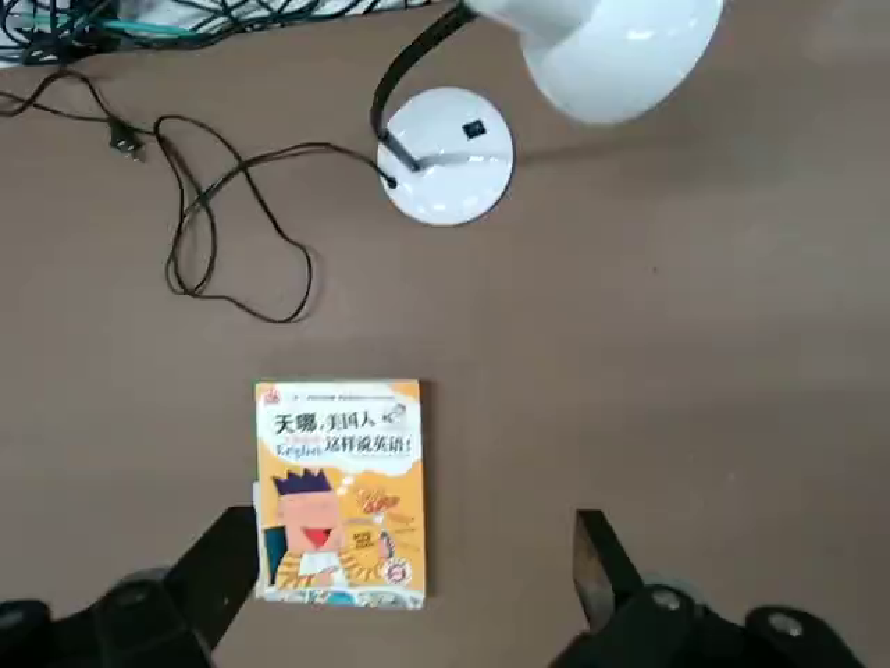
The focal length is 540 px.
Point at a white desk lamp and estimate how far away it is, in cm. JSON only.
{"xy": [445, 176], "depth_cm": 55.8}
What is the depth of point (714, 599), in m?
0.551
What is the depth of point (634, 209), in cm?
54.8
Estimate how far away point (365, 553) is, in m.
0.566
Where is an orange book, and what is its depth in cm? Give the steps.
Pixel: (337, 489)
Endpoints: (340, 382), (340, 604)
Span in pixels = 604 − 382 = 222 px
Real span ≈ 23.8 cm
Depth = focal length × real span / span in pixels = 540 × 23.8 / 222 = 57.9 cm
